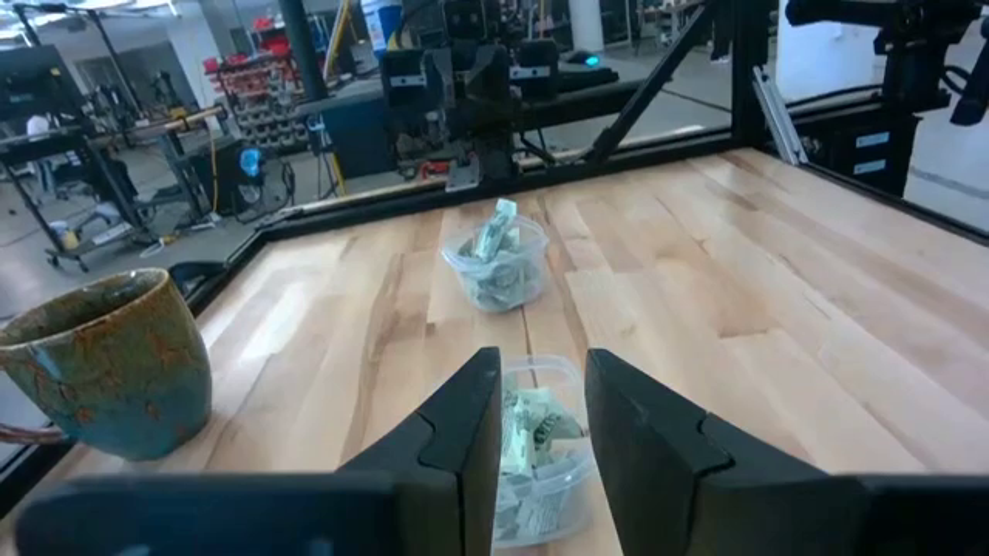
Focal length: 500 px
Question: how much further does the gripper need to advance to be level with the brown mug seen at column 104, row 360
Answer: About 16.5 centimeters.

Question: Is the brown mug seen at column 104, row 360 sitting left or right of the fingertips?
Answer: Left.

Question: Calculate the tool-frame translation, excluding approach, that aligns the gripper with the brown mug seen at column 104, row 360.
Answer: Left 24.7 centimeters, down 8.9 centimeters.

